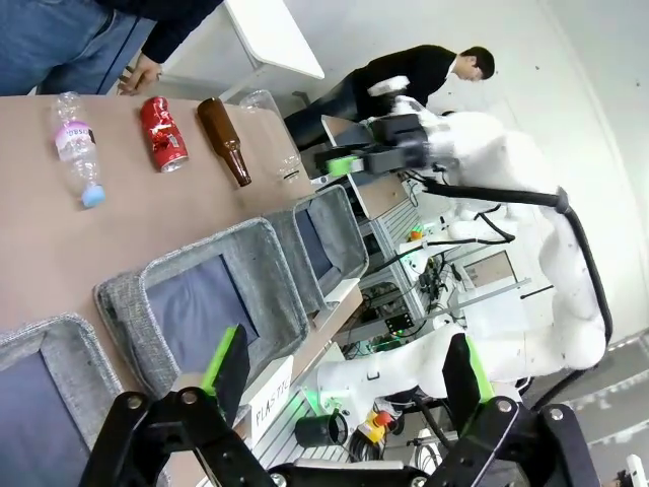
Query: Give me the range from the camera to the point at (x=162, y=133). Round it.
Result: Somewhere near 57 cm.
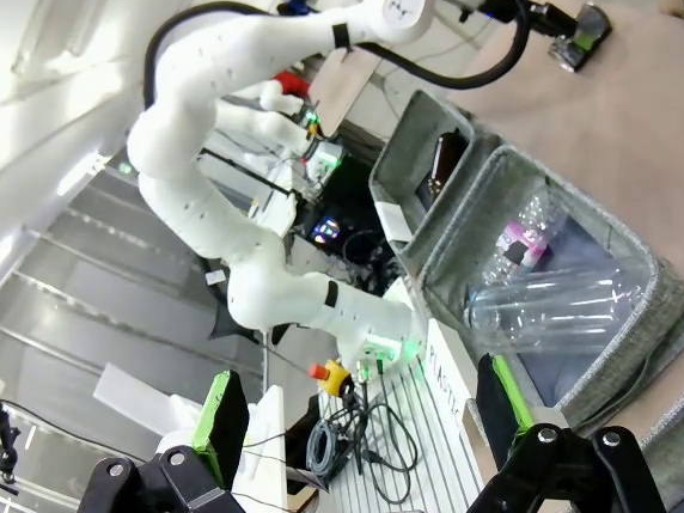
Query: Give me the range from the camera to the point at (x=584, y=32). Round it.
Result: Somewhere near 60 cm.
